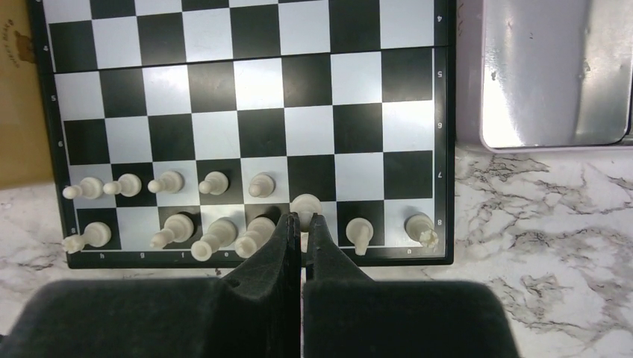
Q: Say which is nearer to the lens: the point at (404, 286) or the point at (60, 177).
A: the point at (404, 286)
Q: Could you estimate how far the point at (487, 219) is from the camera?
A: around 226 mm
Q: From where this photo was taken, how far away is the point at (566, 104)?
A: around 209 mm
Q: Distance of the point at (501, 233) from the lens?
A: around 227 mm
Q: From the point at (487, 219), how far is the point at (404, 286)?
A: around 223 mm
